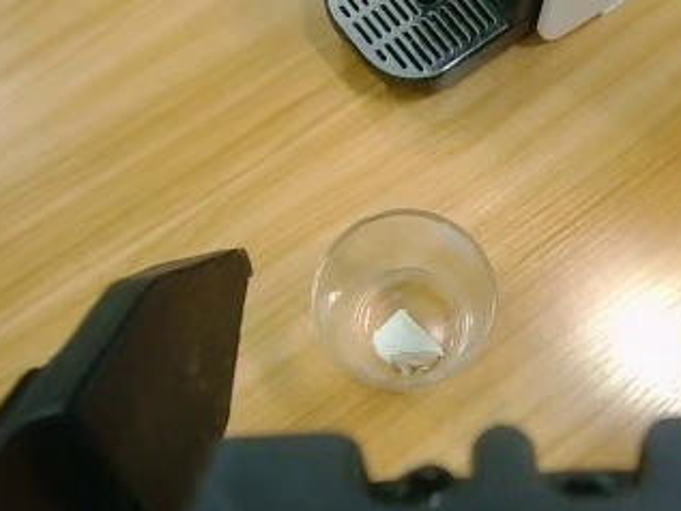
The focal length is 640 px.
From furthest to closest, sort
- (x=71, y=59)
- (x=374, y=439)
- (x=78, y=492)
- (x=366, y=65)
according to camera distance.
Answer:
(x=71, y=59)
(x=366, y=65)
(x=374, y=439)
(x=78, y=492)

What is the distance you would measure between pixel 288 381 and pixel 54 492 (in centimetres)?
24.5

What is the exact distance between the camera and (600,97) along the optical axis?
348 millimetres

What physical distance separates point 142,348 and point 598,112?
0.32 metres

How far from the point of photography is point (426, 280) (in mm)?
330

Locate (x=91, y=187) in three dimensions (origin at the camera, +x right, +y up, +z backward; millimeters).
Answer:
(-123, 33, -362)

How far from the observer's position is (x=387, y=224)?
34.1 cm

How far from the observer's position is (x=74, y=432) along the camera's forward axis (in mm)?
82

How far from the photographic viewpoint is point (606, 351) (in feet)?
1.02

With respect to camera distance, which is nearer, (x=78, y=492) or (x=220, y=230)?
(x=78, y=492)

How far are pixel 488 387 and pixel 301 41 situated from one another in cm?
21.5

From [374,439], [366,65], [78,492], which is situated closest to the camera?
[78,492]

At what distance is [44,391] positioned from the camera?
8.4 cm

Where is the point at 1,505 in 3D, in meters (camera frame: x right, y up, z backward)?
(-0.036, -0.027, -0.076)

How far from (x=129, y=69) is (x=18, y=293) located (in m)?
0.13

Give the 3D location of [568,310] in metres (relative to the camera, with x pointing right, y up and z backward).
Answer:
(0.118, -0.028, -0.318)

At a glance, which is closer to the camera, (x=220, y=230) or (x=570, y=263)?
(x=570, y=263)

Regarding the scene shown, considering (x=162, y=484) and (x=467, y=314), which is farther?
(x=467, y=314)

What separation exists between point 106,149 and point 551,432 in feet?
0.89

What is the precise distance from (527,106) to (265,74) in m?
0.14

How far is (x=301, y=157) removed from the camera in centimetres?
35.6

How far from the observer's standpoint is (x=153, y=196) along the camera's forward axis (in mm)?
358

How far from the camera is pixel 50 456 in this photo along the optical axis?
0.08m
